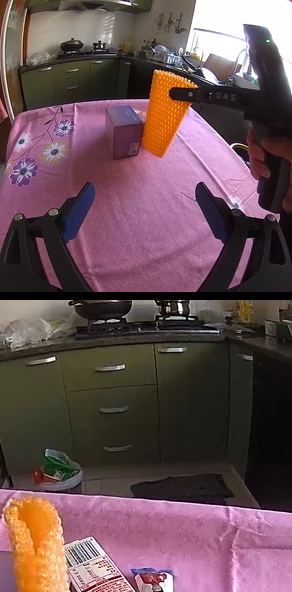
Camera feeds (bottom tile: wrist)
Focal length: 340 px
Query: Is the spot at pixel 123,488 farther from the camera than the spot at pixel 176,562, or is it the other way around?
Result: the spot at pixel 123,488
Query: From where this photo was taken, how far away is the spot at pixel 42,533? No need to be exact.
Result: 0.1 m
Query: What is the distance between the camera and the spot at pixel 11,370? No need to be exact.
Result: 1.6 m
